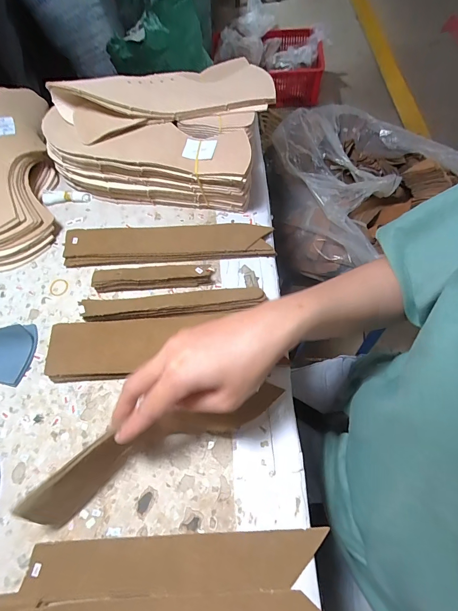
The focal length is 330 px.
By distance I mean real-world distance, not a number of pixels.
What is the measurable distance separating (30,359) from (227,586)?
0.915 ft

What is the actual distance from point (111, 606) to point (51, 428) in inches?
6.08

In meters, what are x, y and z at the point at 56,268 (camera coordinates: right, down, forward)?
(-0.209, -0.045, 0.404)

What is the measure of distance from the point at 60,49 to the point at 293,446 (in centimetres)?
229.8

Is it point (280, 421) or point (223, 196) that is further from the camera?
point (223, 196)

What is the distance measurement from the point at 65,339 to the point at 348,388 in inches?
13.72

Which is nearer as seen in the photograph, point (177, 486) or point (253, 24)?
point (177, 486)

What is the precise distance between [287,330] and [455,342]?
3.94 inches

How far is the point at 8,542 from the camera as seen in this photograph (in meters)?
0.283

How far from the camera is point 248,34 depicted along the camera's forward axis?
1.907 meters

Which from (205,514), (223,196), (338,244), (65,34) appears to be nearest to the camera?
(205,514)

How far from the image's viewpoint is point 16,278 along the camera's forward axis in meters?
0.401

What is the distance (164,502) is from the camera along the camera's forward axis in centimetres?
28.9

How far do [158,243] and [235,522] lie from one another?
0.289 m

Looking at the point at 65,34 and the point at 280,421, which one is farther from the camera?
the point at 65,34

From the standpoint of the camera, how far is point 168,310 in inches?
13.83

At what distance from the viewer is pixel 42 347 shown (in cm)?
36.1

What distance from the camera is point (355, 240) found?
21.93 inches

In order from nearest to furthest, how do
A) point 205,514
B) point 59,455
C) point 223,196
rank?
1. point 205,514
2. point 59,455
3. point 223,196

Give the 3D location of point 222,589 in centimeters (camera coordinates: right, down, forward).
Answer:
(-0.5, 22.1, 26.0)

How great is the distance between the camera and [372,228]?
629mm

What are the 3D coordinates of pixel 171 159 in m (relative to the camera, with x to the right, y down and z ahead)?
(-0.063, -0.163, 0.371)

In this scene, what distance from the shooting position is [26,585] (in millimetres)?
264
